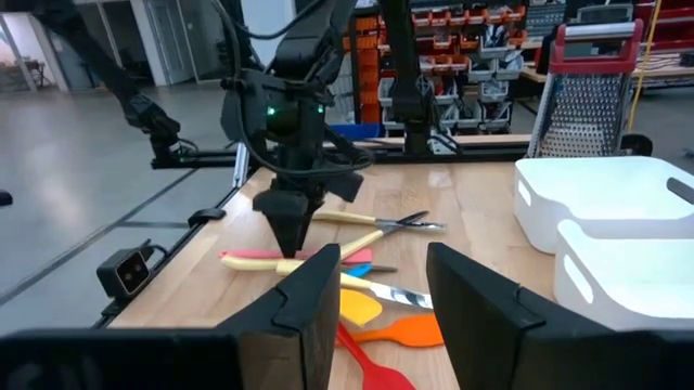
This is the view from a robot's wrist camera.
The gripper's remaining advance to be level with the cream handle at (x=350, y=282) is 0.248 m.
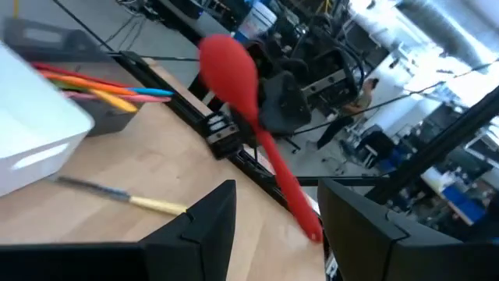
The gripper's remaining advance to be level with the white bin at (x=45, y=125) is 0.218 m.
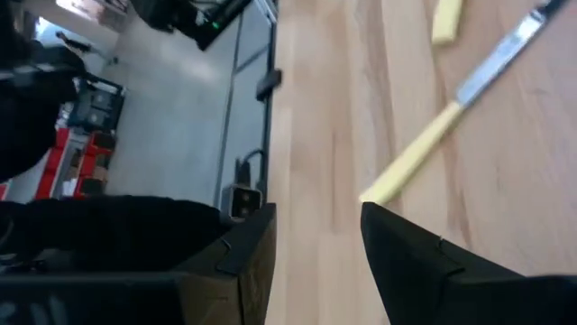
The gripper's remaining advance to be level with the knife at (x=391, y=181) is 0.132 m.
